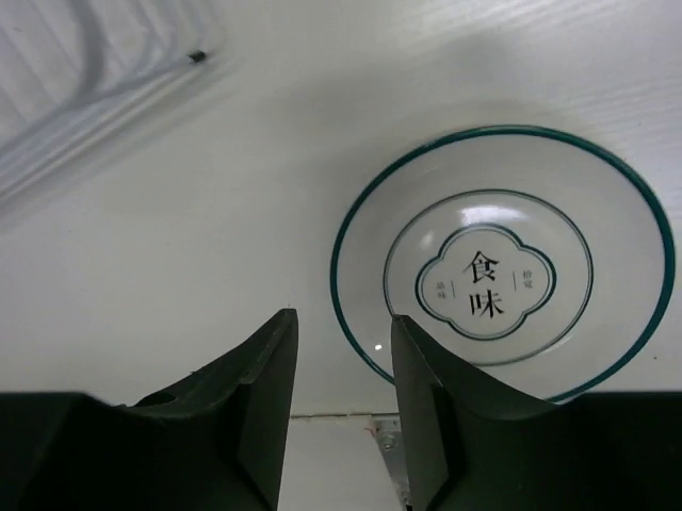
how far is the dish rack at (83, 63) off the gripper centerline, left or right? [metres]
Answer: In the left-right direction, the dish rack at (83, 63) is displaced from the claw by 0.163 m to the left.
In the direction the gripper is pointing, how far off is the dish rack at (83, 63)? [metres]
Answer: Projected onto the approach axis, the distance from the fingertips to the dish rack at (83, 63) comes to 0.186 m.
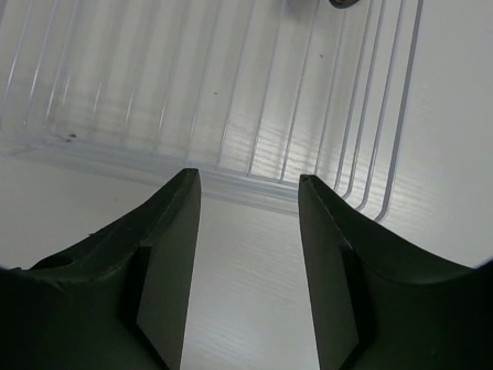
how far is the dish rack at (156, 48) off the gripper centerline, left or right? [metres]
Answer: In the left-right direction, the dish rack at (156, 48) is displaced from the claw by 0.090 m to the left.
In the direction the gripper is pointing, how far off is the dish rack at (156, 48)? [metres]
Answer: Projected onto the approach axis, the distance from the fingertips to the dish rack at (156, 48) comes to 0.251 m.
